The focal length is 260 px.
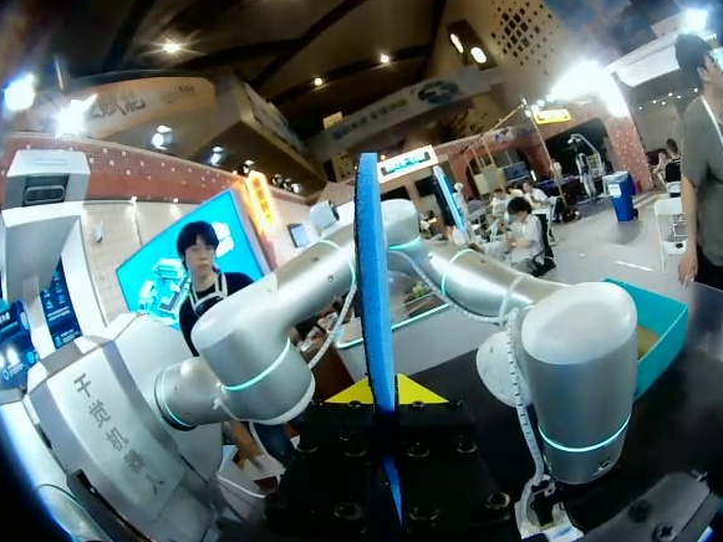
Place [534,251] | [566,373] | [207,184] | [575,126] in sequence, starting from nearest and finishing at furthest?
[566,373], [534,251], [207,184], [575,126]

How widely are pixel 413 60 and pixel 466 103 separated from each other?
172.4 cm

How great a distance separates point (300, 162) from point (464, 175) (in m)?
4.09

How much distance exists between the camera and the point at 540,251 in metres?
2.08

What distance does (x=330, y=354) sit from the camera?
1.88 metres

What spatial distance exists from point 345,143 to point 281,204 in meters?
2.29

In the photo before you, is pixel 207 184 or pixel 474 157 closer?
pixel 207 184

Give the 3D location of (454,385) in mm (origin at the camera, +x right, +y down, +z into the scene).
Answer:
(302, 380, 765)

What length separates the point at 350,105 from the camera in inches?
236.04

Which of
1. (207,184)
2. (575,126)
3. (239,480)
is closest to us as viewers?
(239,480)

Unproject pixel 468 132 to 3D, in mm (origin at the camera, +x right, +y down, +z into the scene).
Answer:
(2620, -3570, 5584)

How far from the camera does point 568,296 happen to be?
0.487ft

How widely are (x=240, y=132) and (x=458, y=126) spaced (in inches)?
202.46

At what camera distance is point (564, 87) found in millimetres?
3601

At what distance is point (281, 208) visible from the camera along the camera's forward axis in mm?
5688

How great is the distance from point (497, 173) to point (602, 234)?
3429 millimetres

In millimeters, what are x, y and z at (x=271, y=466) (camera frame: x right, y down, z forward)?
(-731, 1472, 1502)

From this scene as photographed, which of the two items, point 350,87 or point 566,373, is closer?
point 566,373

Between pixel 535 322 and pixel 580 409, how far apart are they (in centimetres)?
7.3

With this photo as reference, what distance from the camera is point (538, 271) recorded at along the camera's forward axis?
81.39 inches

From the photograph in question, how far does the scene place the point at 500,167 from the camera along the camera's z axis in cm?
557.2

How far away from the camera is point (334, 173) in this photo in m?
6.67

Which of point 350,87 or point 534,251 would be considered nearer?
point 534,251
